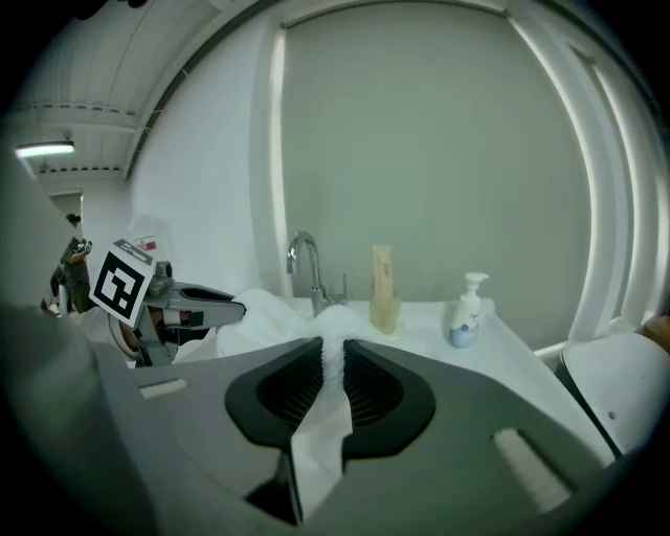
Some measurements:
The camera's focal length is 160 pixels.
For this image, determine the depth of the point at x=253, y=260. A rough figure will do.
55 centimetres

How far is the point at x=325, y=270 from me, looking through this camera? A rough figure will do.
64 centimetres

For the point at x=286, y=292 and the point at x=255, y=173, how much farther from the camera is the first? A rough figure will do.
15 centimetres

From where the camera stands, is the point at x=386, y=296 or the point at x=294, y=136 closer?
The point at x=386, y=296

Taking depth into account, what's the distance between the point at x=433, y=291 and the point at x=294, y=136? A rough figure will do.
84 centimetres

Tell me how far into the scene the point at x=433, y=291 sits, measured from the camera. A rough figure will do.
52 centimetres

How far apart, point to point, are the point at x=286, y=292 and the point at x=255, y=173? A rough figure will do.
49 centimetres

